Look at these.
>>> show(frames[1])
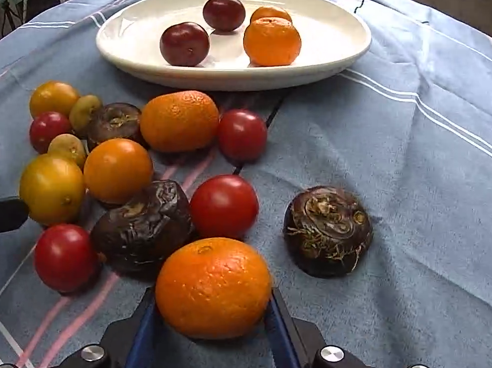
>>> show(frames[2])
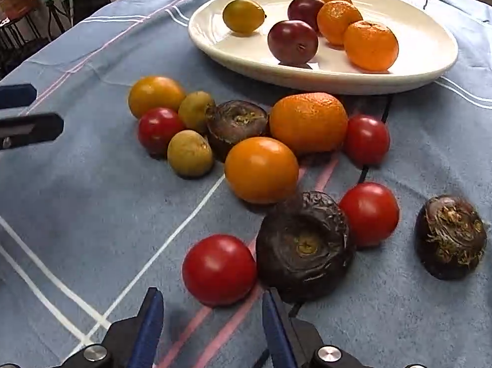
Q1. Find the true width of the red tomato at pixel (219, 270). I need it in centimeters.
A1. 3.1 cm

